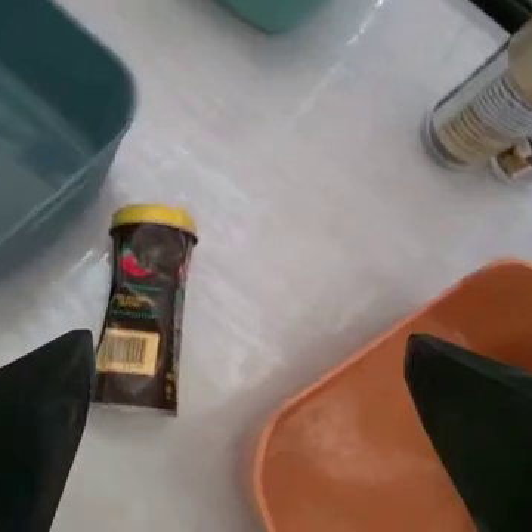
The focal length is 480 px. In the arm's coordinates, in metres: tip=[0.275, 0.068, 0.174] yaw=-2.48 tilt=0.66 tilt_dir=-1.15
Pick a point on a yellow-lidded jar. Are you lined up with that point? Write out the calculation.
Yellow-lidded jar: pixel (144, 308)
Where the gripper would land, going straight down: (178, 380)
Offset right in the image ≈ -0.019 m
Offset up in the image ≈ 0.035 m
Image right, in the arm's axes = (cos(yaw), sin(yaw)) = (cos(-2.48), sin(-2.48)) = (-0.789, -0.614)
Image up, in the arm's axes = (-sin(yaw), cos(yaw)) = (0.614, -0.789)
Move = offset right × image right + offset up × image up = -0.019 × (-0.789, -0.614) + 0.035 × (0.614, -0.789) = (0.036, -0.016) m
Target = tip + move = (0.275, 0.068) + (0.036, -0.016) = (0.311, 0.052) m
Distance to move = √(0.036² + (-0.016)²) = 0.039 m
Lined up (within 0.02 m)? 0.039 ≥ 0.02, so no
